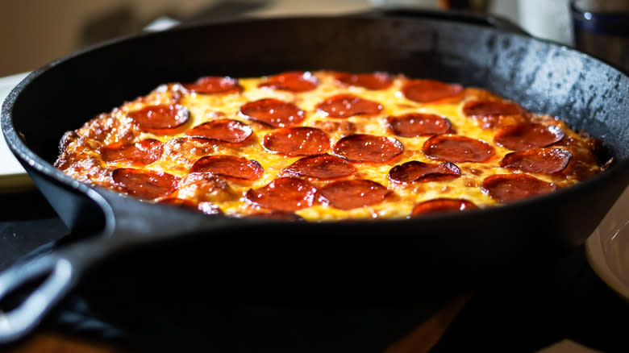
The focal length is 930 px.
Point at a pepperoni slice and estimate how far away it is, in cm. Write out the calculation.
Location: (457, 149)
Opposite edges: (422, 146), (495, 151)
Span in pixels = sqrt((495 - 422)^2 + (151 - 146)^2) = 73 px
Physical span: about 3.5 cm
Depth = focal length * physical span / span in pixels = 930 * 3.5 / 73 = 44.6 cm
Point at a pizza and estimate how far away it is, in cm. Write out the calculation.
Location: (325, 147)
Opposite edges: (63, 143), (595, 151)
Span in pixels = sqrt((595 - 63)^2 + (151 - 143)^2) = 532 px
Physical span: about 24.9 cm
Depth = focal length * physical span / span in pixels = 930 * 24.9 / 532 = 43.5 cm
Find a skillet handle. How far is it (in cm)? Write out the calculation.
Location: (456, 18)
Opposite edges: (373, 13), (530, 35)
Span in pixels = sqrt((530 - 373)^2 + (35 - 13)^2) = 159 px
Physical span: about 9.1 cm
Depth = focal length * physical span / span in pixels = 930 * 9.1 / 159 = 53.2 cm
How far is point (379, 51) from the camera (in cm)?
53.7
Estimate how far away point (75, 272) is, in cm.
28.6
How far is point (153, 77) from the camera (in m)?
0.509
